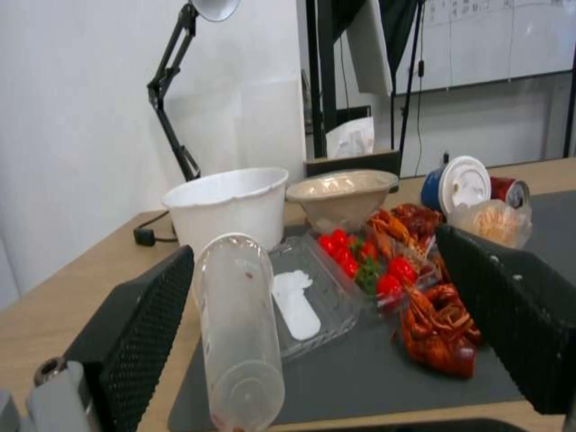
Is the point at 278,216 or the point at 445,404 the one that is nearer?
the point at 445,404

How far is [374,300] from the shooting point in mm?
299

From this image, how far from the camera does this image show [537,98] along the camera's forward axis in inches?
109.88

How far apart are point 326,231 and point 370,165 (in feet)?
0.825

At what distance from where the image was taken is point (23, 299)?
46.2cm

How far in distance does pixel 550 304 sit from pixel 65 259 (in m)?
1.095

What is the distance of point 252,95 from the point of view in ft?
2.362

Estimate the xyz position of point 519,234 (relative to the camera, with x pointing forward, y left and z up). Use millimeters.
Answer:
(354, -277, -12)

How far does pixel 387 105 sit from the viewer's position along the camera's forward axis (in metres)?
2.659

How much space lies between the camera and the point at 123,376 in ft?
0.254

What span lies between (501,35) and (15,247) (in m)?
3.158

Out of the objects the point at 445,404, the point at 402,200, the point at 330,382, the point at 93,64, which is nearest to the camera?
the point at 445,404

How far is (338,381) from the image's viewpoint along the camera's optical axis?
0.835 ft

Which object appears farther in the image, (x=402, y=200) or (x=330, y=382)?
(x=402, y=200)

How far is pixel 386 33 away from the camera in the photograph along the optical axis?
1208 mm

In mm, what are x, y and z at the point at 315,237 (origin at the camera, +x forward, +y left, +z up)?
(498, -41, -20)

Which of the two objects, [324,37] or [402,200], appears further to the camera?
[324,37]

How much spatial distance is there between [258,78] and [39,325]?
0.593 metres

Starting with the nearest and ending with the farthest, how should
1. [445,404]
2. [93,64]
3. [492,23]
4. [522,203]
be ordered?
[445,404]
[522,203]
[93,64]
[492,23]

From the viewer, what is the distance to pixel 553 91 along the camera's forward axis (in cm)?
272.2

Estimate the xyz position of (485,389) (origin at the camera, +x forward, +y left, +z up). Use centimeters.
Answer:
(23.0, -15.3, -9.9)

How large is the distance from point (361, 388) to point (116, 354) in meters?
0.215

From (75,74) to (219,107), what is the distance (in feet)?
1.272
